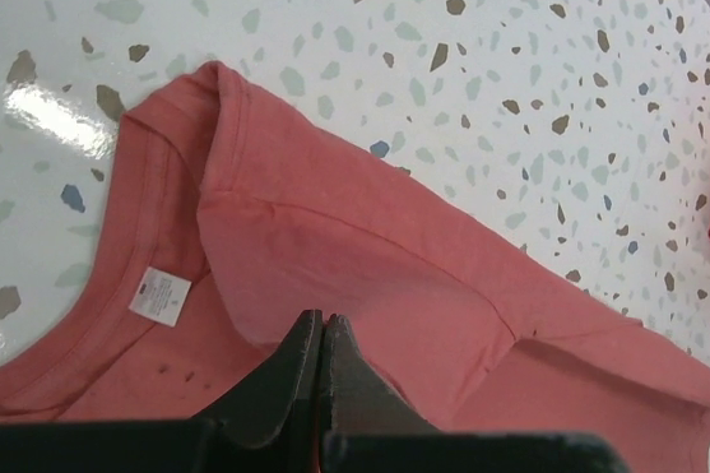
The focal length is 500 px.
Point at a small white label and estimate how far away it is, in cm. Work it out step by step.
Position in the image: (158, 300)
Edges: (138, 287), (183, 305)
Size in the image = sqrt((183 - 138)**2 + (305 - 287)**2) = 48 px
Real size ~ 2.6 cm
Depth = focal length * real size / size in the image = 500 * 2.6 / 48 = 27.1 cm
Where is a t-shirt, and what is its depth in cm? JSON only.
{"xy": [237, 198], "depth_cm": 28.6}
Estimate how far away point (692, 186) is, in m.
0.528
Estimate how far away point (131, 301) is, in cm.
27.5
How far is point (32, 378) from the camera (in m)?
0.251
